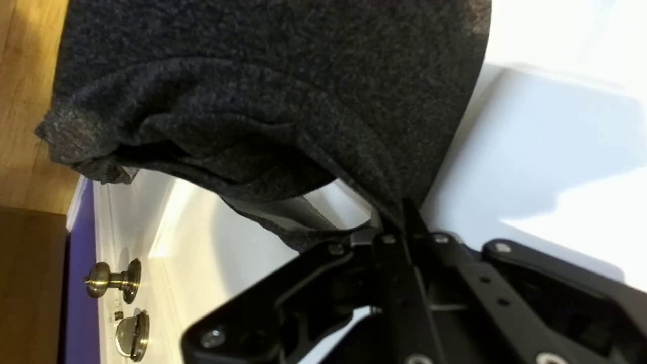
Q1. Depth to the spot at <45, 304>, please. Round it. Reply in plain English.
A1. Close to 99 cm.

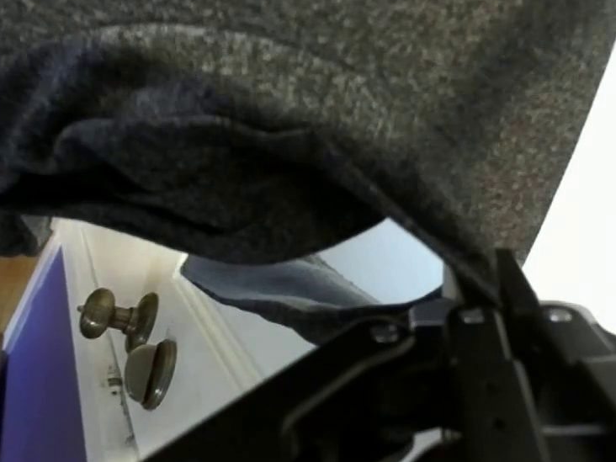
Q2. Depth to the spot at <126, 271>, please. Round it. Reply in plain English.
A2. Close to 86 cm.

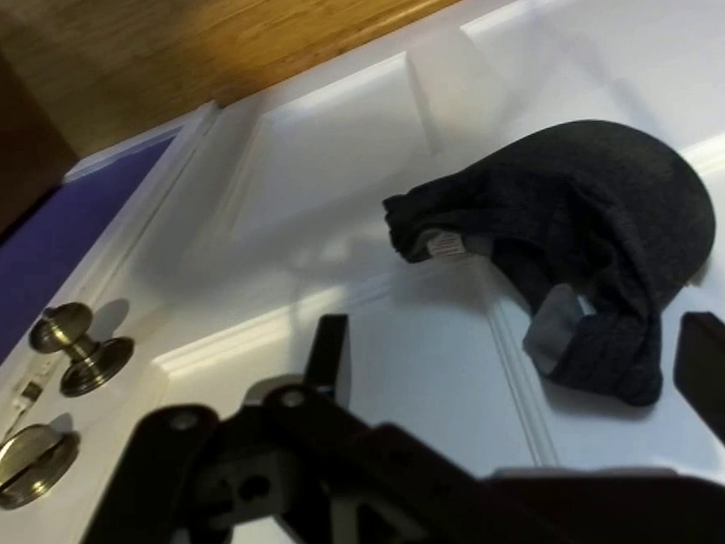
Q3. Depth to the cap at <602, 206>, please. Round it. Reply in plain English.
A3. Close to 31 cm.

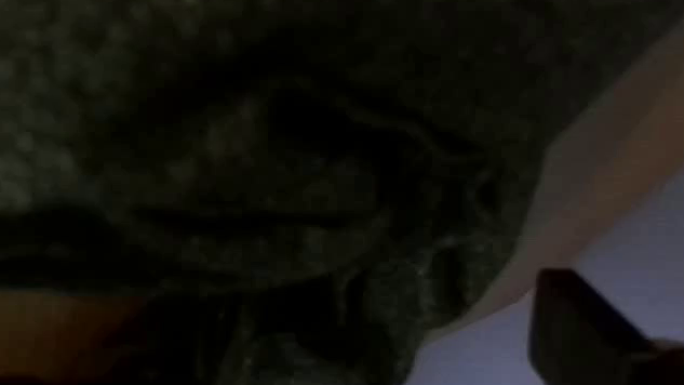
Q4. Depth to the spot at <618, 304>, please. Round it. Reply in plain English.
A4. Close to 48 cm.

